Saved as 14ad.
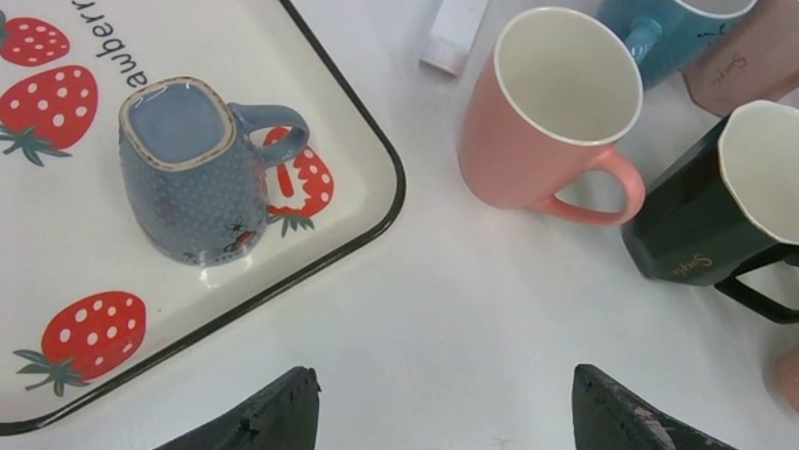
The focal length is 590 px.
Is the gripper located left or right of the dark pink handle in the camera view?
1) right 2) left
2
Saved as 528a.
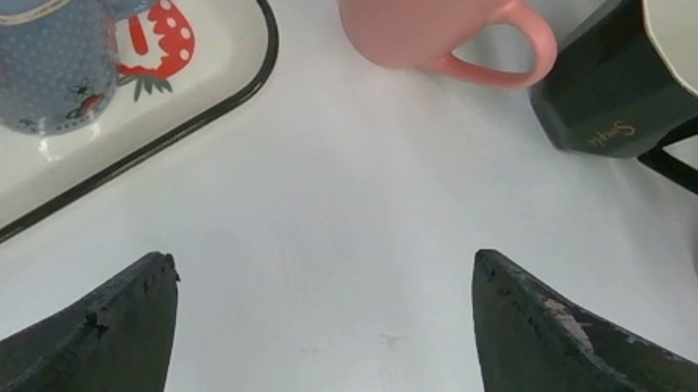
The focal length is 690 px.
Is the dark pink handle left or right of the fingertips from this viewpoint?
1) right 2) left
1
